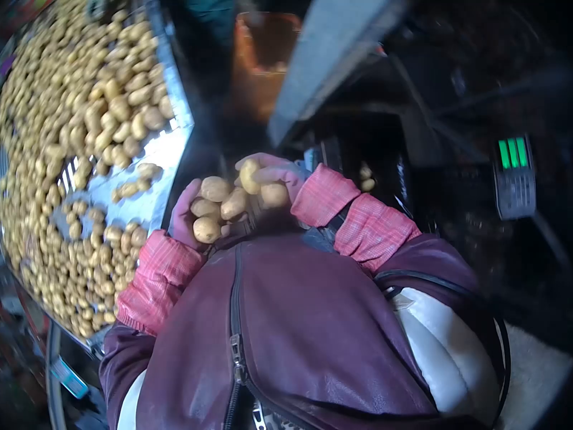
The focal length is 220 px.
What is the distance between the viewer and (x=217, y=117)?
956 millimetres

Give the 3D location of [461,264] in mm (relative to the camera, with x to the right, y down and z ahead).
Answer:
(208, 57, 193)

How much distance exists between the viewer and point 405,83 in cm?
136.0

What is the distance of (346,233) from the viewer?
0.33 m

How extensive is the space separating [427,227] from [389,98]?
1.06m

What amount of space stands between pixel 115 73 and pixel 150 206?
33.7 centimetres

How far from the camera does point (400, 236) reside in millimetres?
289

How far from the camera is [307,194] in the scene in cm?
34.6

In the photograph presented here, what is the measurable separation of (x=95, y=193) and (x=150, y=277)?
323mm

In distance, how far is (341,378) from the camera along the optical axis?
101 millimetres

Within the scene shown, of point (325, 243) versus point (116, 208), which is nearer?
point (325, 243)

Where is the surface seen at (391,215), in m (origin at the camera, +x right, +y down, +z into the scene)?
(0.164, 0.001, 0.315)

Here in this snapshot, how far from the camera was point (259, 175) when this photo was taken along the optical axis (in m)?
0.35

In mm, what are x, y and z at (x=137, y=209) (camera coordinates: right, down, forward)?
(-346, -13, 428)

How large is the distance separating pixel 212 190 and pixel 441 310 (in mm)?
336

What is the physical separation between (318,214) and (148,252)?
27.6 cm

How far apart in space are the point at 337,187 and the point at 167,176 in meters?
0.32

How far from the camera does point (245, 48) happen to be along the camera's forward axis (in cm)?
51.9

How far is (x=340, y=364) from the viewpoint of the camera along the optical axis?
110 millimetres
